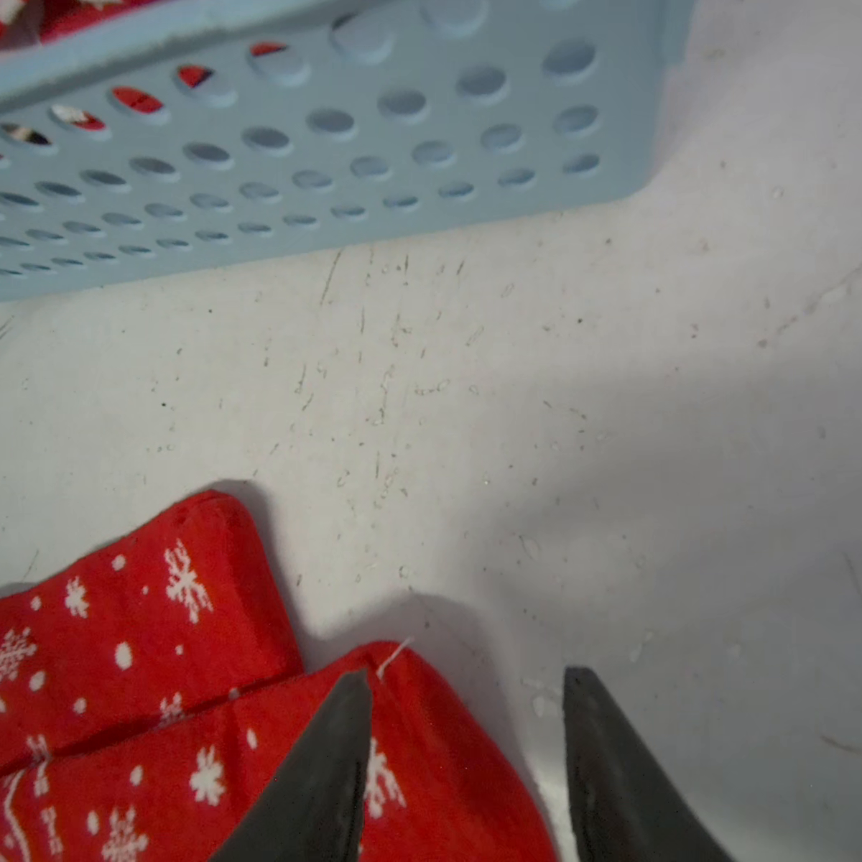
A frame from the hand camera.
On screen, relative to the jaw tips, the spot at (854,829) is lower.
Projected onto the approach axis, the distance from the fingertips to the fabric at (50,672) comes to 4 cm.
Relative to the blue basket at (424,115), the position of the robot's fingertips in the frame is lower.
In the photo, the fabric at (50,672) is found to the left of the gripper.
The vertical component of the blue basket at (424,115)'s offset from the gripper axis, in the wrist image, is 10 cm up.
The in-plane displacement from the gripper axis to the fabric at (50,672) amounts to 14 cm left and 5 cm down.
